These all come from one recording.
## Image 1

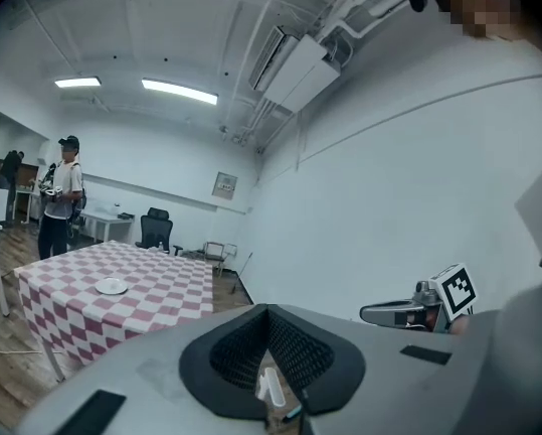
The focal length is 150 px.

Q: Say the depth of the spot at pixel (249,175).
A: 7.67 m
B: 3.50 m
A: B
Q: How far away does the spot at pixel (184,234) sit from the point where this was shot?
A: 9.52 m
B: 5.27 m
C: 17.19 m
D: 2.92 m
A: D
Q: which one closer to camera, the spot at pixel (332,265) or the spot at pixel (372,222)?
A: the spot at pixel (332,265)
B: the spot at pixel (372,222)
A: B
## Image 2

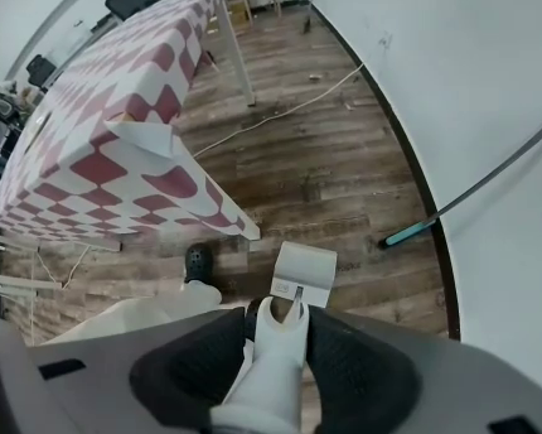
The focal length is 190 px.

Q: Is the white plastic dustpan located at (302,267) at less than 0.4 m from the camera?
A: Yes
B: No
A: B
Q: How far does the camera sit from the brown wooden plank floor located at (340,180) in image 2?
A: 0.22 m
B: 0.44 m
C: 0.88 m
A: C
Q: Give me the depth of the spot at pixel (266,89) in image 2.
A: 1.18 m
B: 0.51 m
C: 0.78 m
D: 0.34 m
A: A
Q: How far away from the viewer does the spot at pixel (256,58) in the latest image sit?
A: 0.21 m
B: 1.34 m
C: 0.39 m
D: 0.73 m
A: B
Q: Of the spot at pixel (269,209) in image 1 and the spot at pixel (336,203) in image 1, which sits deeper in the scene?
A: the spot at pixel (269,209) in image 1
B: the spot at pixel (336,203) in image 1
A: A
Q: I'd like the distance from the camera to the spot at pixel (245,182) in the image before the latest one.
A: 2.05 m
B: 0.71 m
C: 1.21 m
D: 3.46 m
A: D
